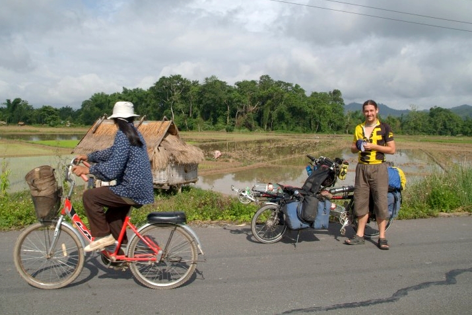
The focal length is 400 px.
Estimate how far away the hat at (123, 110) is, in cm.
349.0
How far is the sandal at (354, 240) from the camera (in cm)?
511.7
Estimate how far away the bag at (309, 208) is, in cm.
479.0
